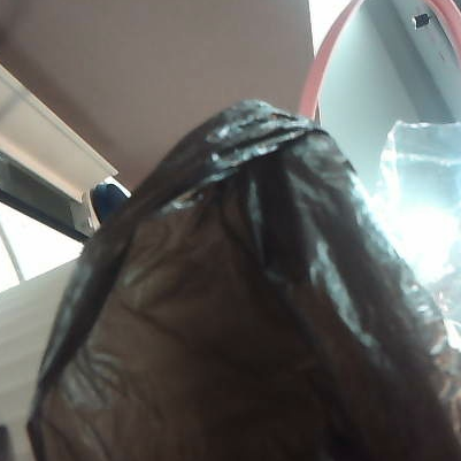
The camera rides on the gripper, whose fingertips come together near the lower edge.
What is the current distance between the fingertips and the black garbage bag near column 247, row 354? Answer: Roughly 23 mm
